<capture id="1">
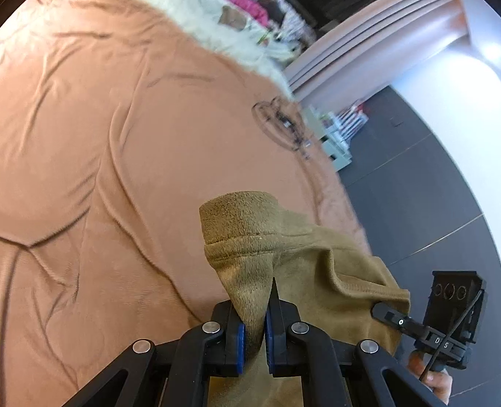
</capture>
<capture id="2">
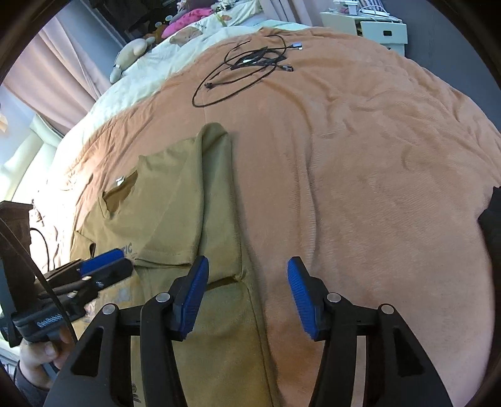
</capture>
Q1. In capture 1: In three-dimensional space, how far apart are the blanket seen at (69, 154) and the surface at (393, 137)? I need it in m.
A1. around 1.847 m

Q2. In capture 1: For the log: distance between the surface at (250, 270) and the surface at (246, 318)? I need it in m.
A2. around 0.020 m

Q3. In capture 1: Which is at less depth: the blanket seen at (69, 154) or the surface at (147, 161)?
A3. the blanket seen at (69, 154)

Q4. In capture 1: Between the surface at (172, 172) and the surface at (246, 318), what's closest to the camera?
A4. the surface at (246, 318)

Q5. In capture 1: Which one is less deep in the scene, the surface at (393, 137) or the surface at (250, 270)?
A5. the surface at (250, 270)

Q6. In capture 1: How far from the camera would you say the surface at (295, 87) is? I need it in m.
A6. around 1.460 m

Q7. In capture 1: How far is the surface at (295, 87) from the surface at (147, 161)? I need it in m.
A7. around 1.496 m

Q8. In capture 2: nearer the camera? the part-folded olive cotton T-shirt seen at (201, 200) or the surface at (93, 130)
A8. the part-folded olive cotton T-shirt seen at (201, 200)

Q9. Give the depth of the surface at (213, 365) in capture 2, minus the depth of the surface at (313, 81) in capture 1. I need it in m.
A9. -1.280 m

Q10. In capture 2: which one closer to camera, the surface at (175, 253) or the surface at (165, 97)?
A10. the surface at (175, 253)

